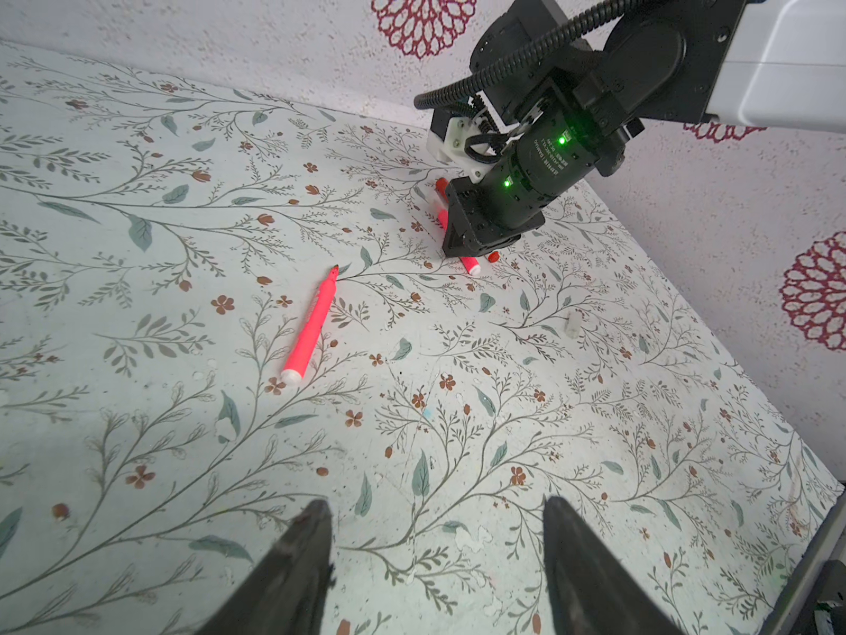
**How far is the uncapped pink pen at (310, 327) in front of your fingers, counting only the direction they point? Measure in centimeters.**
19.4

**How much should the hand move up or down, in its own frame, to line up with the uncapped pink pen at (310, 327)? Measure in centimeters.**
5.1 down

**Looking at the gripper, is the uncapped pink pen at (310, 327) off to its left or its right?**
left

